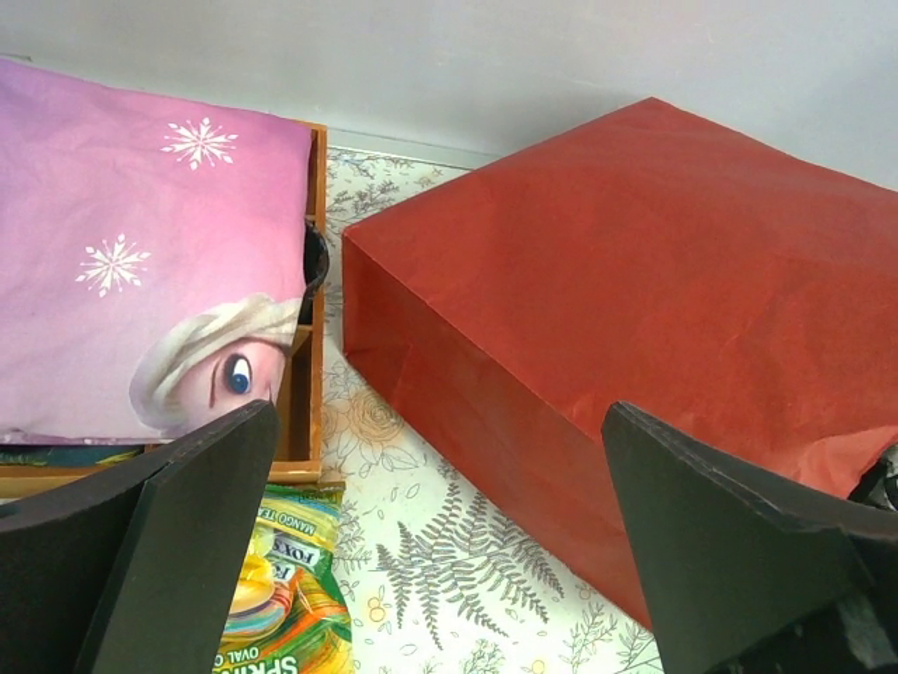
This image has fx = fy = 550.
Lateral offset, tool tip to the green packet at [288, 625]?
1. 8.2 cm to the right
2. 8.2 cm to the left
2
How far must I push the gripper forward so the fingertips line up with the red paper bag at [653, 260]?
1. 14.0 cm
2. 20.0 cm
1
How much lateral travel brings the tool tip in line with the red paper bag?
1. 11.2 cm to the left
2. 11.2 cm to the right
2
